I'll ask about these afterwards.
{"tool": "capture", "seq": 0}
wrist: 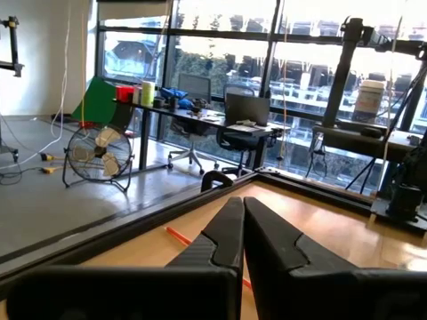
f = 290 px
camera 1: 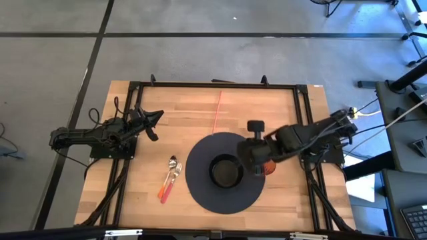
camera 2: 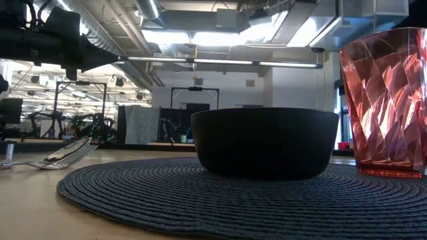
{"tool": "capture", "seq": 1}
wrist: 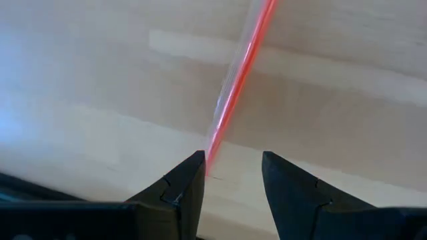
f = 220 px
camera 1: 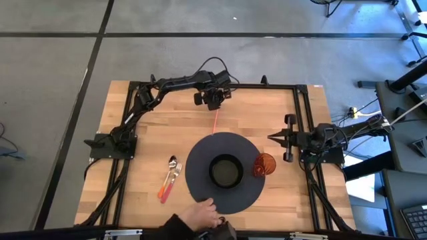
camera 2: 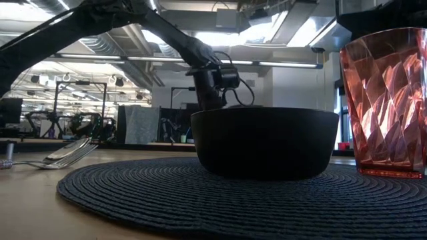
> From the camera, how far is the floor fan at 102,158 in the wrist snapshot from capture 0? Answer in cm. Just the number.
265
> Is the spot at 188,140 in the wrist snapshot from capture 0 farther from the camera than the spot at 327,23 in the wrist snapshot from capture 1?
yes
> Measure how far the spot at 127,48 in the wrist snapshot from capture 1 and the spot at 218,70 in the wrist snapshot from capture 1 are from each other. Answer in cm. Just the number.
6
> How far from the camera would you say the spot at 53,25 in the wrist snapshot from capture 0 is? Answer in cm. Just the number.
416
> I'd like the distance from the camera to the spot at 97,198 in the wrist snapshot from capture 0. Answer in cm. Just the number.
240
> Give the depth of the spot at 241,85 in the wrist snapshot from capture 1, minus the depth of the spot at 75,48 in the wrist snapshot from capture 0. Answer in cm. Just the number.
-437
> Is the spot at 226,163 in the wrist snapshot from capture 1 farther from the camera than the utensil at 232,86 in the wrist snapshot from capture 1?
yes
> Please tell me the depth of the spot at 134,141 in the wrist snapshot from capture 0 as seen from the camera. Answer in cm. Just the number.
355
